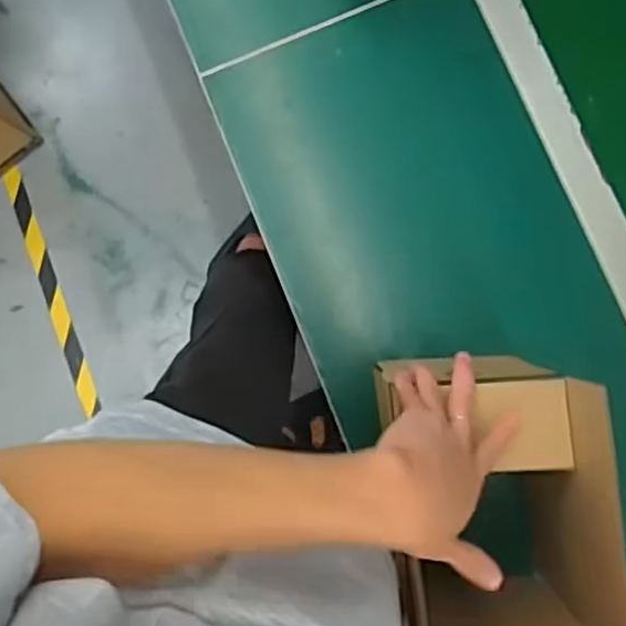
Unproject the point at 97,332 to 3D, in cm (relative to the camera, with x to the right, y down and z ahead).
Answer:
(-45.7, 3.7, 150.1)

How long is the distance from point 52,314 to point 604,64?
45.53 inches

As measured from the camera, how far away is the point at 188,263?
1547mm

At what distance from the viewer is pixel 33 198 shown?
4.934ft

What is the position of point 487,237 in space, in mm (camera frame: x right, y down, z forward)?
(194, -90, 839)

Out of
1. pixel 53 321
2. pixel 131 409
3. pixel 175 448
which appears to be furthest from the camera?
pixel 53 321

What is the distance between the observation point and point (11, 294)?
150.0 centimetres

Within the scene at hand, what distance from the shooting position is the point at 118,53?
4.919ft

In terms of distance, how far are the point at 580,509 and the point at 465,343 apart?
31.4 cm

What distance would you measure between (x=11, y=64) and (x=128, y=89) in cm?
28.2

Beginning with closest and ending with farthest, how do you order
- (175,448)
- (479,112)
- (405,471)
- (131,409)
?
1. (175,448)
2. (405,471)
3. (131,409)
4. (479,112)

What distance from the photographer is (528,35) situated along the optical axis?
0.742 metres

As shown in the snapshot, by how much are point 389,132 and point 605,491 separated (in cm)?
48.7

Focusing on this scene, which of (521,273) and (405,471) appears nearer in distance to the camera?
(405,471)

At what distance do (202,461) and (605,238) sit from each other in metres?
0.508

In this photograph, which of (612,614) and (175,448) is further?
(612,614)

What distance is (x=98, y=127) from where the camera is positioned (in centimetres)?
155.6

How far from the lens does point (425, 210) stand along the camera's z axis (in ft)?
2.918

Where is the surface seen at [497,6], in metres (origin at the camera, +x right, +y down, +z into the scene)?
(0.190, -0.321, 0.738)

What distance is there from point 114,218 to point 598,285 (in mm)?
1043

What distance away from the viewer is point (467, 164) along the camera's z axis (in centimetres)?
83.0

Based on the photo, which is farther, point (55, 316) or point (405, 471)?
point (55, 316)

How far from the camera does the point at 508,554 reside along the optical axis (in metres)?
0.778
